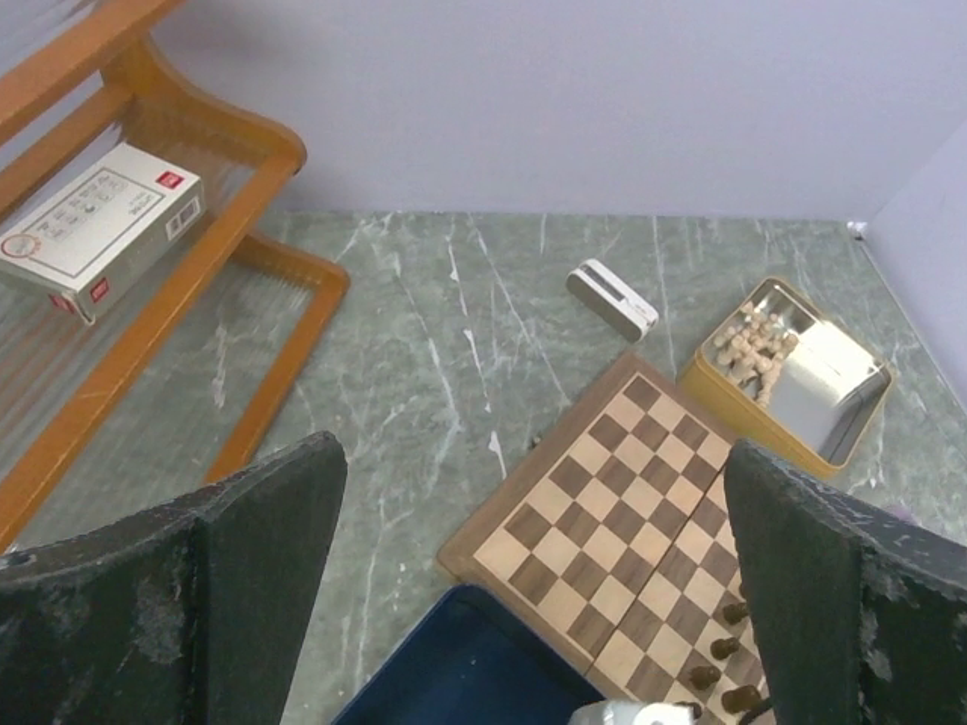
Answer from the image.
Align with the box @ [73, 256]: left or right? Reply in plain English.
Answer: For alignment with the box @ [73, 256], the direction of travel is left.
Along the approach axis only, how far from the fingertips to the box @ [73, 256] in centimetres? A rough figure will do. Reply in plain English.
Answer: For the fingertips to be even with the box @ [73, 256], the arm must advance 19 cm.
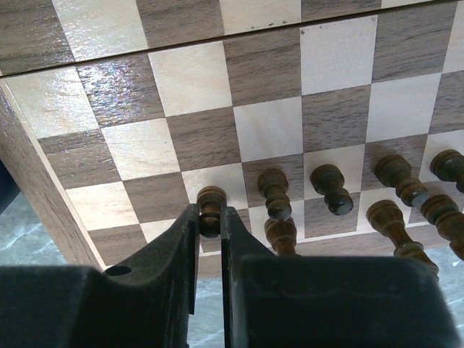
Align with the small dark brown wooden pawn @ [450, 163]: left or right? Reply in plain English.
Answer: For alignment with the small dark brown wooden pawn @ [450, 163], the direction of travel is right.
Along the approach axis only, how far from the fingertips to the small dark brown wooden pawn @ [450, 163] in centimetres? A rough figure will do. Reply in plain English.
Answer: For the fingertips to be even with the small dark brown wooden pawn @ [450, 163], the arm must advance 2 cm.
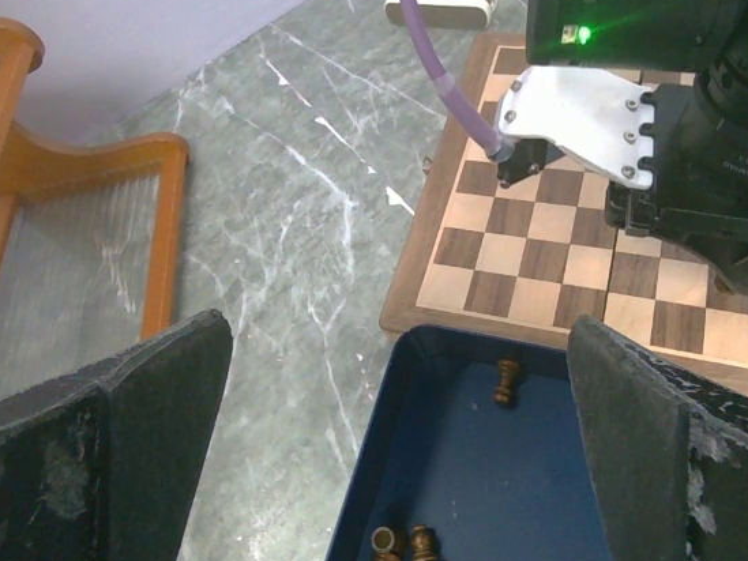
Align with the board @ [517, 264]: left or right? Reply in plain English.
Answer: For alignment with the board @ [517, 264], the direction of travel is right.
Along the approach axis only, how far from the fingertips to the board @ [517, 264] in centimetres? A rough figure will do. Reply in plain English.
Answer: For the fingertips to be even with the board @ [517, 264], the arm must advance 17 cm.
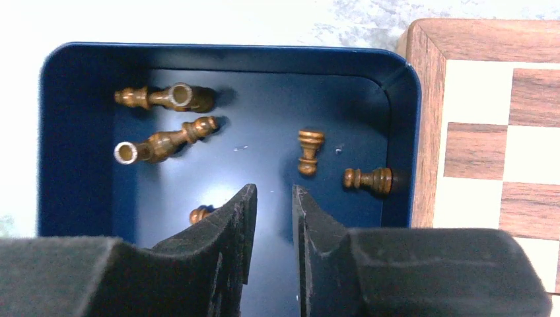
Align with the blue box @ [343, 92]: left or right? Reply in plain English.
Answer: For alignment with the blue box @ [343, 92], the direction of travel is right.
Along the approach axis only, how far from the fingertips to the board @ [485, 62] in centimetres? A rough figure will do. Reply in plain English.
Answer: For the fingertips to be even with the board @ [485, 62], the arm must advance 5 cm.
